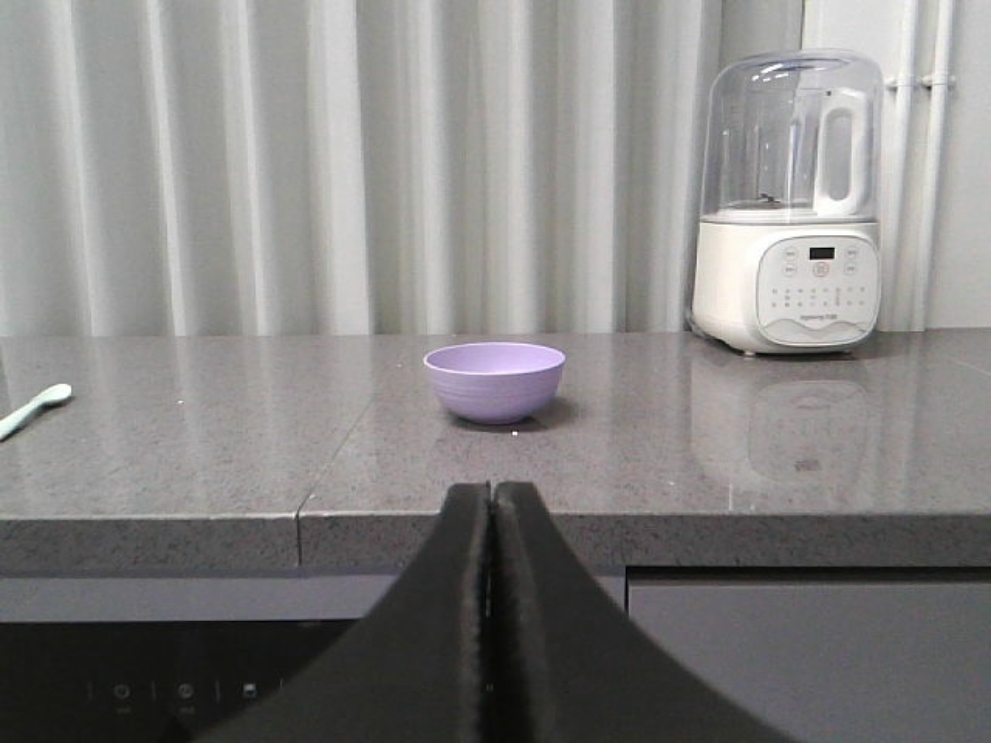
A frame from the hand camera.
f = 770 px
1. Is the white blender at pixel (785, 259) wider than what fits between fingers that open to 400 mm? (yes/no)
No.
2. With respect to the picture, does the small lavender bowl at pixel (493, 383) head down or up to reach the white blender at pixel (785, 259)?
Up.
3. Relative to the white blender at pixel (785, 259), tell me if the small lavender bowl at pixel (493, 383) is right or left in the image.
Left.
